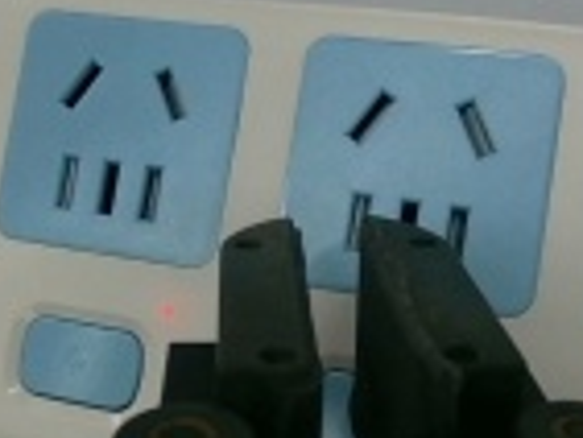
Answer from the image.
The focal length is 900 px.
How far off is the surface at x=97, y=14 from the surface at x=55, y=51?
0.8 cm.
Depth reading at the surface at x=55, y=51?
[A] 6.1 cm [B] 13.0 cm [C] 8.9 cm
[B]
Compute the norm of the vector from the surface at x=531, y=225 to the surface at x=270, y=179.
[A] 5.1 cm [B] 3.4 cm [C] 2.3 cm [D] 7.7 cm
[B]
